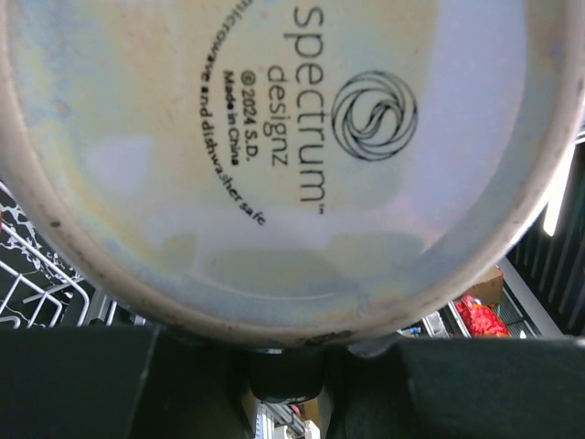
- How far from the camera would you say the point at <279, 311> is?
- 6.0 centimetres.
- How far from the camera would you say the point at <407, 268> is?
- 6.0 centimetres.
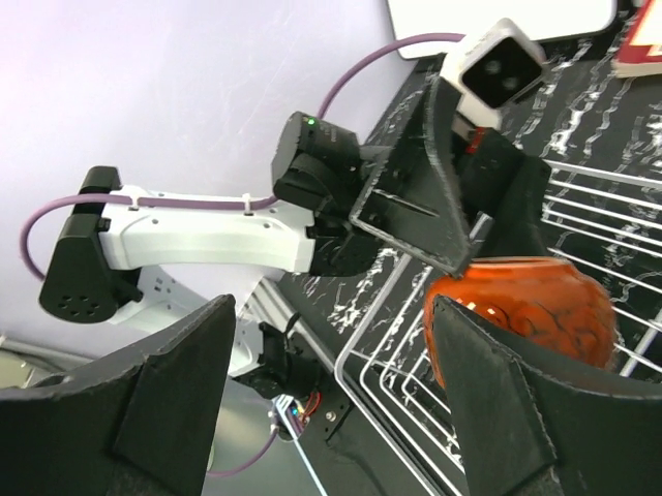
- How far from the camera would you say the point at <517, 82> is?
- 26.3 centimetres.
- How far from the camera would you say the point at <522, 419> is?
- 7.6 centimetres.
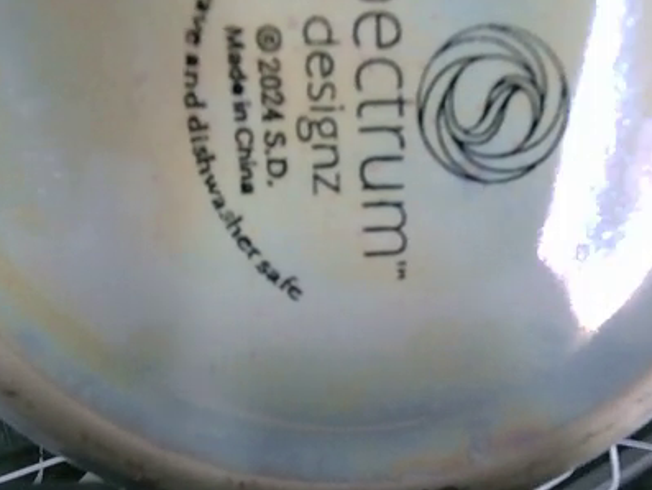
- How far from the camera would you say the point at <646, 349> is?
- 5.6 centimetres.
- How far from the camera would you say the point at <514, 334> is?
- 5.6 centimetres.
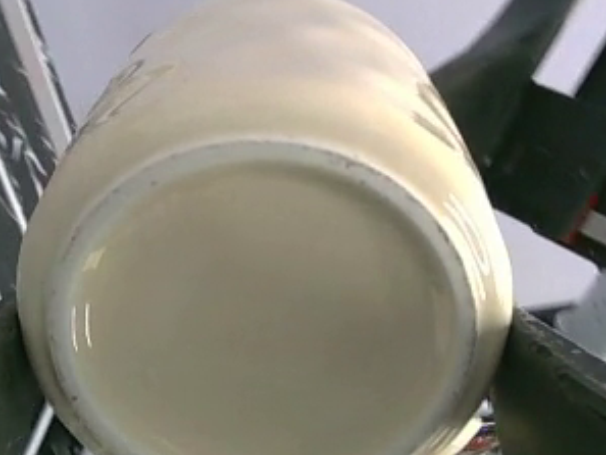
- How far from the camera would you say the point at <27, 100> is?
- 62.3 centimetres.
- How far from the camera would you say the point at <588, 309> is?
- 53.6 centimetres.
